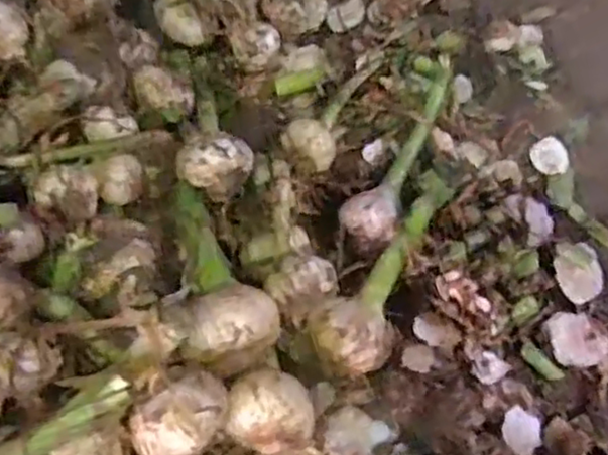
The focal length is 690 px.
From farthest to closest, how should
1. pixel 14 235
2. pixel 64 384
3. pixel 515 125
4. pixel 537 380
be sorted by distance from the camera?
pixel 515 125 > pixel 537 380 > pixel 14 235 > pixel 64 384

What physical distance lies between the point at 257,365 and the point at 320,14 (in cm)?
31.9

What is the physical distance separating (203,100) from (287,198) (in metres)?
0.12

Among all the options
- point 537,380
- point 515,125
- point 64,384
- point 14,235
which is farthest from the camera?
point 515,125

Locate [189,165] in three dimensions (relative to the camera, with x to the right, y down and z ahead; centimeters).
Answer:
(-7.3, -3.9, 45.4)

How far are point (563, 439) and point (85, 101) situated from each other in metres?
0.42

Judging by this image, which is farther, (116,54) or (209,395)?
(116,54)

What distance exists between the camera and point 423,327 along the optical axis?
19.60 inches

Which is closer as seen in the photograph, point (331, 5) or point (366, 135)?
point (366, 135)

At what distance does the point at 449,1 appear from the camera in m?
0.61

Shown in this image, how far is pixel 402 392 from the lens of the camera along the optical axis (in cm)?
49.2

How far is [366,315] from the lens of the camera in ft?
1.55

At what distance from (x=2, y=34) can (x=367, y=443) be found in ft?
1.22

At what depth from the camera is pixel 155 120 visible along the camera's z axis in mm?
522

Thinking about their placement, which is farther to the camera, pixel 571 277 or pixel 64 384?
pixel 571 277

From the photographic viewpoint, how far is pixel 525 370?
500mm

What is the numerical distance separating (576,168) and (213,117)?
298 millimetres

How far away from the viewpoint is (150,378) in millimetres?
382

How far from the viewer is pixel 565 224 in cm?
53.3

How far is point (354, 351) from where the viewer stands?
46.5 centimetres

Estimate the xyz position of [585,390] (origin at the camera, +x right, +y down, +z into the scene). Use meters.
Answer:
(0.211, 0.122, 0.495)

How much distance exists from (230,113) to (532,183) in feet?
0.82

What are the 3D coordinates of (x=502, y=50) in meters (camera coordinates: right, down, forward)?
(0.170, -0.150, 0.587)
